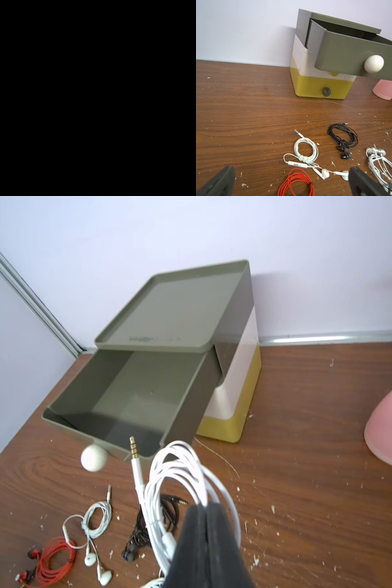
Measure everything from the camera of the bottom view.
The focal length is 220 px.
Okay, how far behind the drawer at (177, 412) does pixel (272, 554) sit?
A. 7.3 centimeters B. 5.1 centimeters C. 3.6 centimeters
A

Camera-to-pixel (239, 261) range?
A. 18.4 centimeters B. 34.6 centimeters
B

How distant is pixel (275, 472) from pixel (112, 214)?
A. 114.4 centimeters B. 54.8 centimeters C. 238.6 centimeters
B

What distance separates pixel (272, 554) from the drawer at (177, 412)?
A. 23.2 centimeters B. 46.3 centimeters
A

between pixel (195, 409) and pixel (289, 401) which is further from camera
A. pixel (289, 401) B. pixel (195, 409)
A

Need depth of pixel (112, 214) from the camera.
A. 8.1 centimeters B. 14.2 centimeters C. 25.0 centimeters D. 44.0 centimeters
D

